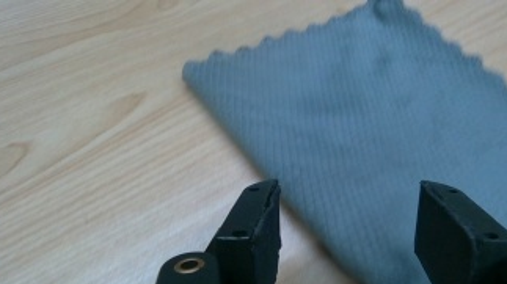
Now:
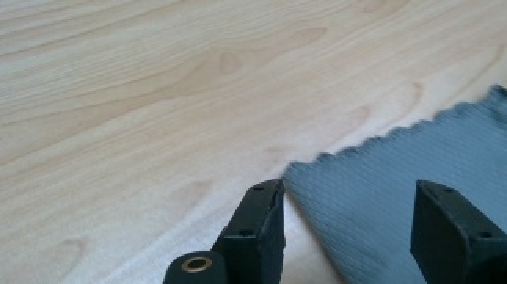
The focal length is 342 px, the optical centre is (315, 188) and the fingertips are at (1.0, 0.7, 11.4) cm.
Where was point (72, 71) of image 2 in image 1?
[20, 13]
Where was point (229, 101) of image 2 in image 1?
[165, 31]
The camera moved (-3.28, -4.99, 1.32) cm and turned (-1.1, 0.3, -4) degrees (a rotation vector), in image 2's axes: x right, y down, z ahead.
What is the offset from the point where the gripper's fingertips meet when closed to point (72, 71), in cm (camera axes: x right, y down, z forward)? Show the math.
In image 1: (20, 13)
Lens distortion: small
Without the rotation = (20, 13) rotated by (1.1, -0.3, 4) degrees = (27, -17)
Parallax in y = -17 - 71 = -88 px
Pixels from centre = -17 - 188 = -205 px
Depth = (focal length * move down - pixels from centre * move ahead) / parallax = (342 * (-4.99) - (-205) * 1.32) / (-88) = (-1706.58 - (-270.6)) / (-88) = -1435.98 / (-88) = 16.3 cm
Right of the camera: about -11.7 cm
Down from the camera: about -5.7 cm
Offset = (right, down, depth) - fingertips = (-11.7, -5.7, 16.3) - (1.0, 0.7, 11.4) = (-12.7, -6.4, 4.9) cm
Between the fingers? no
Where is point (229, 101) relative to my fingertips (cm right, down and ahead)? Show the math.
In image 1: (165, 31)
Lens distortion: small
Without the rotation = (165, 31) rotated by (1.1, -0.3, 4) degrees = (173, 12)
Parallax in y = 12 - 101 = -89 px
Pixels from centre = 12 - 188 = -176 px
Depth = (focal length * move down - pixels from centre * move ahead) / parallax = (342 * (-4.99) - (-176) * 1.32) / (-89) = (-1706.58 - (-232.32)) / (-89) = -1474.26 / (-89) = 16.6 cm
Right of the camera = (x - centre x) * depth / focal length = (229 - 315) * 16.6 / 342 = -4.2 cm
Down from the camera = (y - centre y) * depth / focal length = (101 - 188) * 16.6 / 342 = -4.2 cm
Offset = (right, down, depth) - fingertips = (-4.2, -4.2, 16.6) - (1.0, 0.7, 11.4) = (-5.2, -4.9, 5.2) cm
Between the fingers? no
